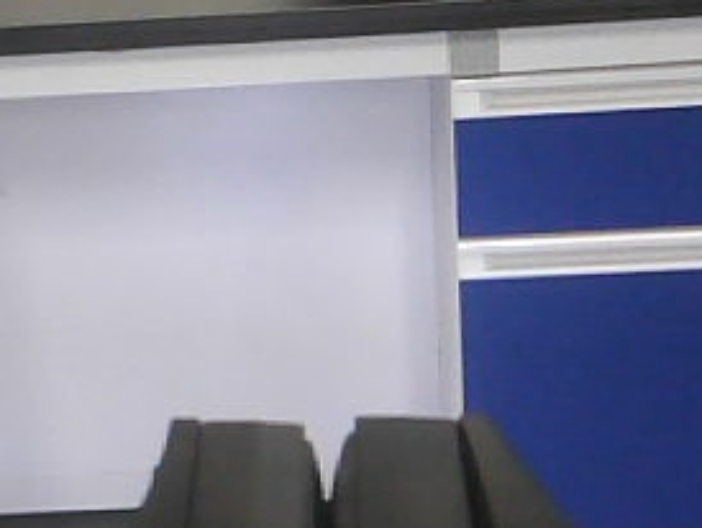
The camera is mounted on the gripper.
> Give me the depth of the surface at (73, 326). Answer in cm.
153.8 centimetres
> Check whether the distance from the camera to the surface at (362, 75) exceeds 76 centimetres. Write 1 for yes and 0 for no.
1
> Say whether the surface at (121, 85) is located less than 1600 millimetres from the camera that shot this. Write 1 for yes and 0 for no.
1
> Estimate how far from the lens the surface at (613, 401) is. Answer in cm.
115.6 centimetres
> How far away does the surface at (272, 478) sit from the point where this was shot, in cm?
10.7 centimetres
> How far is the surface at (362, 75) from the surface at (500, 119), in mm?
121 millimetres
